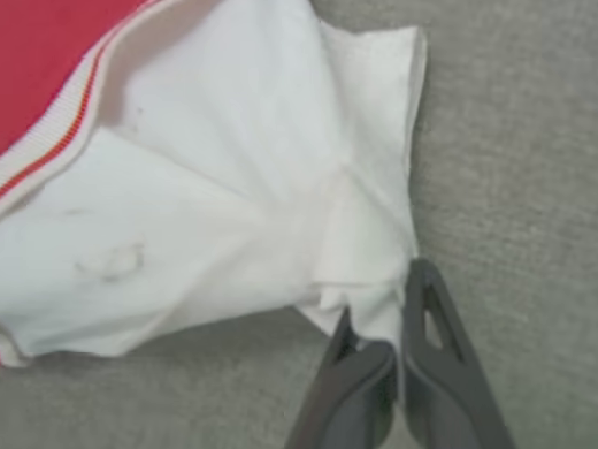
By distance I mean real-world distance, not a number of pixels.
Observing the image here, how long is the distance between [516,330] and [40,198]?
0.455 feet

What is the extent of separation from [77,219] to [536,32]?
14.3 cm

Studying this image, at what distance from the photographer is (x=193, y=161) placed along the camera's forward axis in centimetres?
16.9

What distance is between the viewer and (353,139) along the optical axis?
149 millimetres

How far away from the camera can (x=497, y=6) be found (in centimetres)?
16.4

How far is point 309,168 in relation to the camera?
0.491ft

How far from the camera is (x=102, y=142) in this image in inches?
6.96

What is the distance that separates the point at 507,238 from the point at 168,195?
94 millimetres

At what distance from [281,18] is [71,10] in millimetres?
83

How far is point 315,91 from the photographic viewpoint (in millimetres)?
156

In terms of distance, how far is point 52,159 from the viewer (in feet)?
0.586

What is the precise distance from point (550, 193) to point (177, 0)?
125 millimetres

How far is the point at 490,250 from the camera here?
0.464 feet

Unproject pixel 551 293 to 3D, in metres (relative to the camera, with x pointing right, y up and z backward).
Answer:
(0.063, -0.017, -0.133)

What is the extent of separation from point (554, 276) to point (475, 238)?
0.074ft

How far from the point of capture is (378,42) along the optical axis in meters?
0.162

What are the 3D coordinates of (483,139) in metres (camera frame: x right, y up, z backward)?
(0.051, 0.024, -0.151)

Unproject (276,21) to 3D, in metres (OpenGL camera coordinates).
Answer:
(-0.006, 0.059, -0.169)
